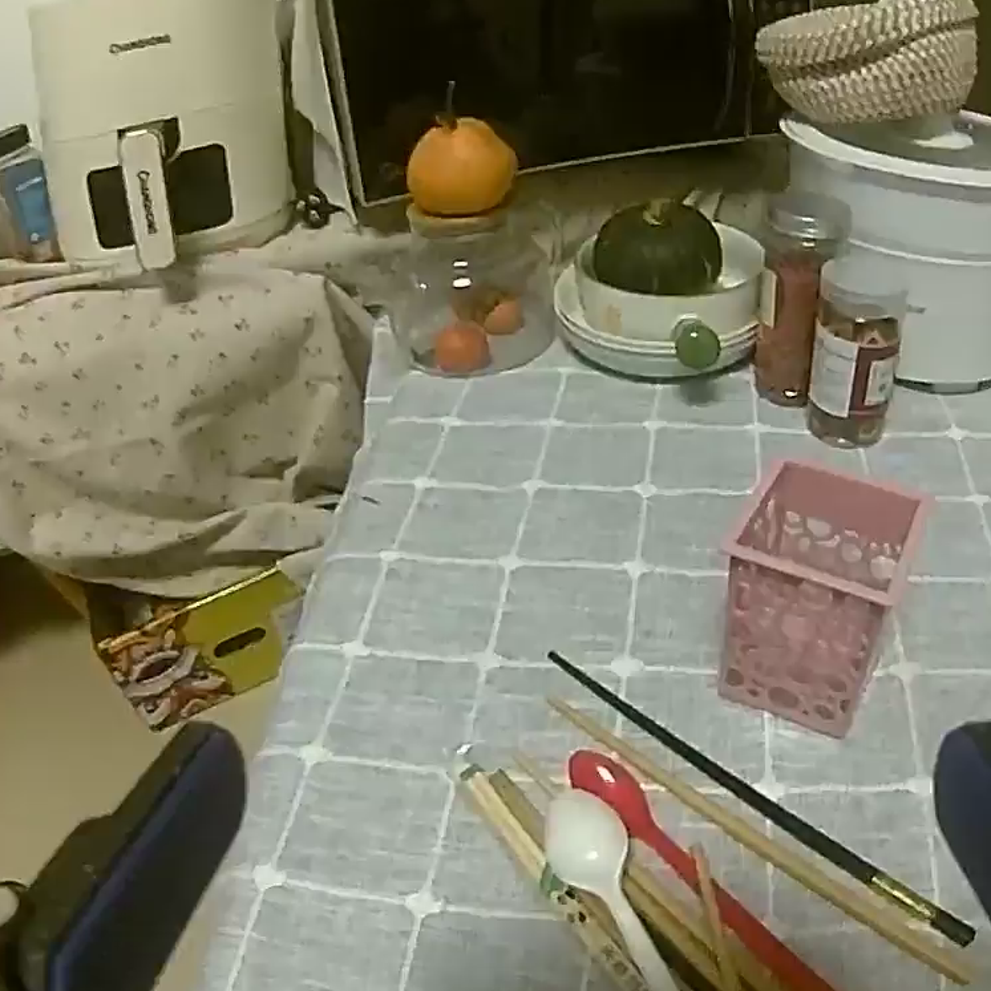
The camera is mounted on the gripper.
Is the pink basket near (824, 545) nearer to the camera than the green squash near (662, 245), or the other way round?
The pink basket
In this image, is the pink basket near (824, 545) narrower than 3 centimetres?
Nope
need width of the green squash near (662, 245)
9.6 centimetres
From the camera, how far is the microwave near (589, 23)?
59.3 centimetres
